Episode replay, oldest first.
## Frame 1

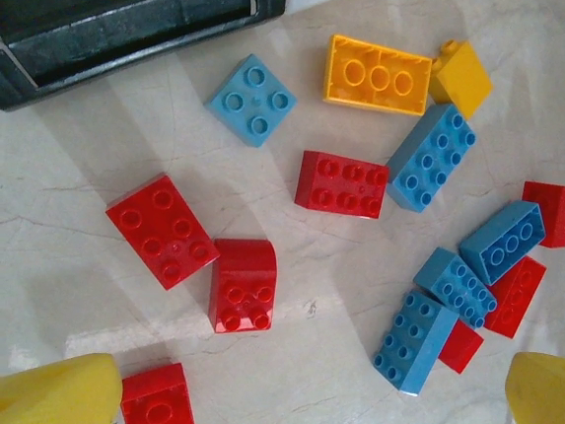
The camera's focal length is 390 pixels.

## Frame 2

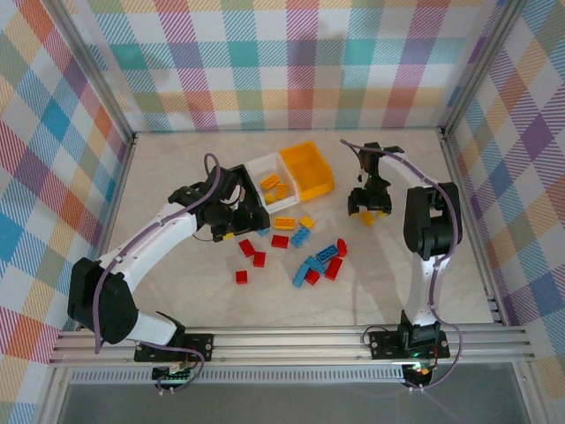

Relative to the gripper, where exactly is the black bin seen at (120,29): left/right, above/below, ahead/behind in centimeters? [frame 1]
Left by 7.1 centimeters, then up by 7.6 centimeters, then forward by 9.1 centimeters
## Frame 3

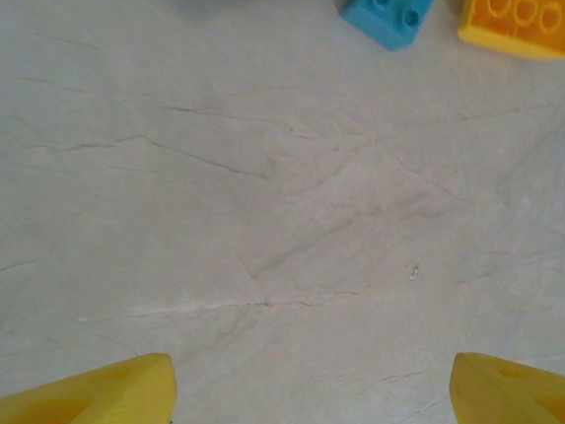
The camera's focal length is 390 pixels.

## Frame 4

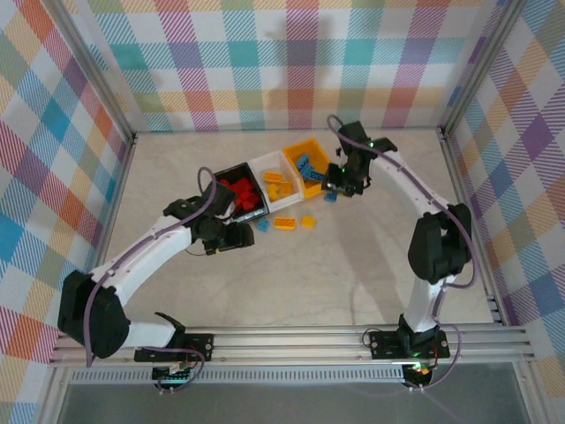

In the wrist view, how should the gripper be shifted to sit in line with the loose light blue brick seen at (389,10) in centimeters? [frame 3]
Right by 3.4 centimeters, then up by 8.4 centimeters
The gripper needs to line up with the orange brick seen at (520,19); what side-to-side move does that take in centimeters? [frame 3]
Right by 10.1 centimeters
